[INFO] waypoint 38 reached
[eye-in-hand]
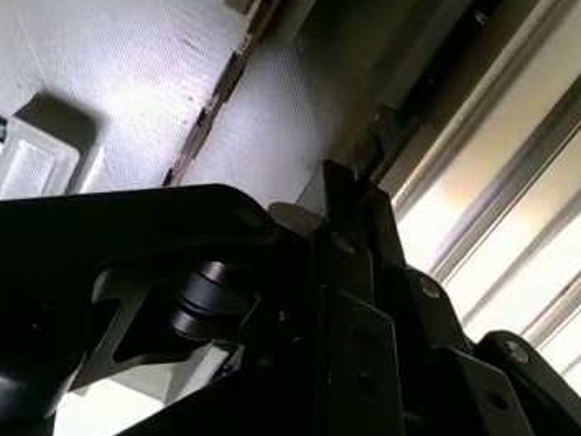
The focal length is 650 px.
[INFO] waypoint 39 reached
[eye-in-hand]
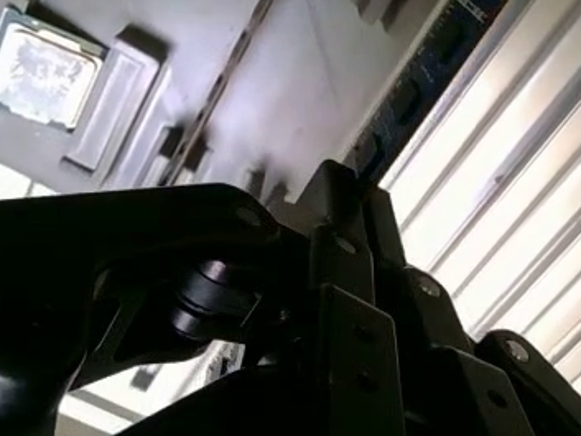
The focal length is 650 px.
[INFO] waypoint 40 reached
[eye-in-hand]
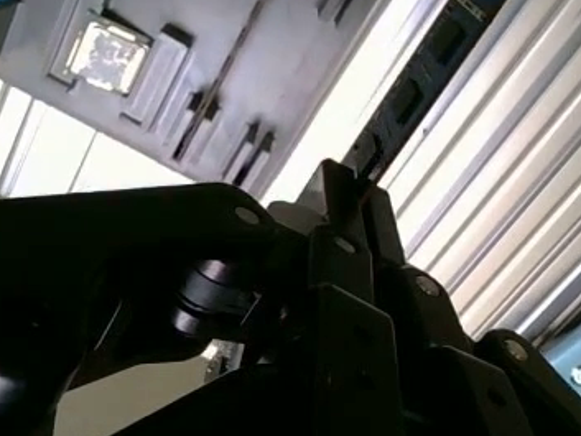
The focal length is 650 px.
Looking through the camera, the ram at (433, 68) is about one hundred thirty-seven millimetres away.
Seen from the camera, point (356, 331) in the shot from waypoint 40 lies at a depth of ninety millimetres.
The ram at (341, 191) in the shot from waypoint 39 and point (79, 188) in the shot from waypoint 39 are one hundred fifty-three millimetres apart.
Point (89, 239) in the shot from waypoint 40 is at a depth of eighty-eight millimetres.
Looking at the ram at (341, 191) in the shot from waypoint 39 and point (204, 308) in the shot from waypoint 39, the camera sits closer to point (204, 308) in the shot from waypoint 39.
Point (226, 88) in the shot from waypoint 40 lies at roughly three hundred sixty-three millimetres from the camera.
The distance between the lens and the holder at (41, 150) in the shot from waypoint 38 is one hundred fifty-six millimetres.
